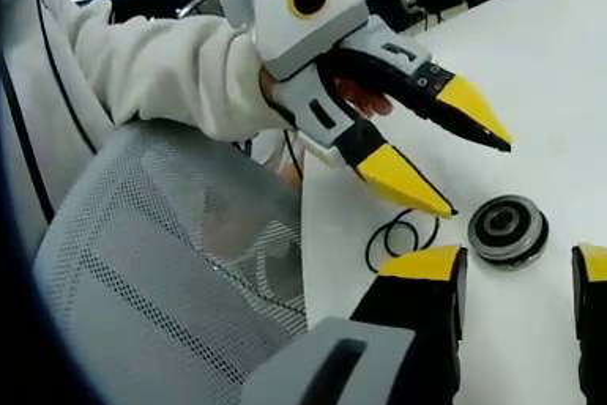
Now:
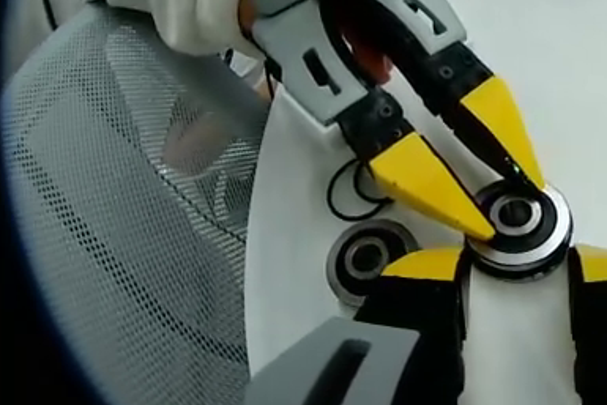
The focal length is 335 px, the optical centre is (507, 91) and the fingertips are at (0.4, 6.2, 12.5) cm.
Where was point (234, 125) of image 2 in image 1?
[269, 208]
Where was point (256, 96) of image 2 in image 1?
[282, 181]
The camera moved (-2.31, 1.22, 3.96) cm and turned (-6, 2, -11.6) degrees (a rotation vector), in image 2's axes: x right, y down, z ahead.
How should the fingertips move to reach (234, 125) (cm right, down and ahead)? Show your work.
Same point in image 1: (269, 208)
Lens distortion: too large to triangulate
Depth ≈ 20.9 cm
Right of the camera ≈ -22.8 cm
Down from the camera ≈ 2.8 cm
From the fingertips = (right, down, depth) - fingertips = (-22.8, 2.8, 20.9) - (0.4, 6.2, 12.5) = (-23.2, -3.4, 8.4) cm
If I closed now, would that point be between the fingertips? no
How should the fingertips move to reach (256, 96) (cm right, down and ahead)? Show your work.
Same point in image 1: (282, 181)
Lens distortion: too large to triangulate
Depth ≈ 24.2 cm
Right of the camera ≈ -22.9 cm
Down from the camera ≈ 0.5 cm
From the fingertips = (right, down, depth) - fingertips = (-22.9, 0.5, 24.2) - (0.4, 6.2, 12.5) = (-23.3, -5.7, 11.7) cm
If I closed now, would that point be between the fingertips? no
